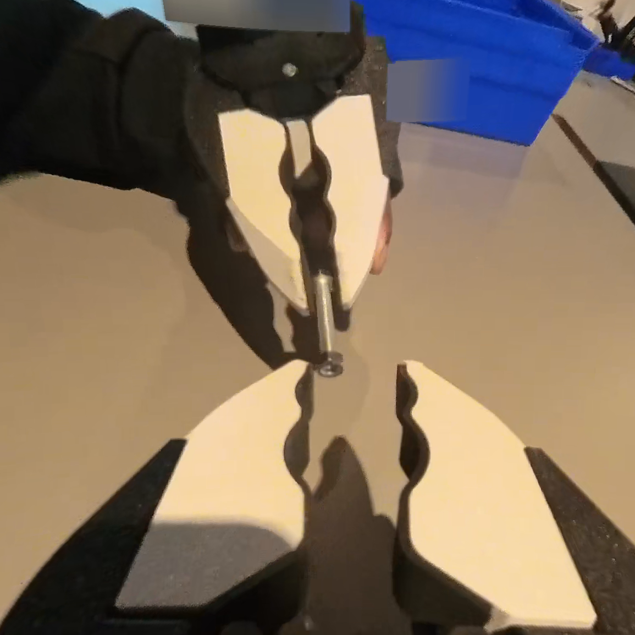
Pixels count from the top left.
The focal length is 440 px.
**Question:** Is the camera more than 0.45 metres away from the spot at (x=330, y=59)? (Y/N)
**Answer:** N

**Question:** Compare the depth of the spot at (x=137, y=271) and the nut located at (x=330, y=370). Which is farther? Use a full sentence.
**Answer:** From the camera's viewpoint, the farther of the spot at (x=137, y=271) and the nut located at (x=330, y=370) is the spot at (x=137, y=271).

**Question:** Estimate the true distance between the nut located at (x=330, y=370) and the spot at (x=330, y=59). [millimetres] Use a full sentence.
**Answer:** The nut located at (x=330, y=370) and the spot at (x=330, y=59) sit about 136 millimetres from each other.

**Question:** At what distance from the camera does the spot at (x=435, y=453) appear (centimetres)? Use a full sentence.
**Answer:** Along the camera's viewing axis, the spot at (x=435, y=453) is 8.3 centimetres out.

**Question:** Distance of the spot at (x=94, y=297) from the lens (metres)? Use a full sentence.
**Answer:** The camera sees the spot at (x=94, y=297) at a depth of 0.250 metres.

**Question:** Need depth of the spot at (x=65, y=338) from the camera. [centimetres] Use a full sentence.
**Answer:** The depth of the spot at (x=65, y=338) is 22.7 centimetres.

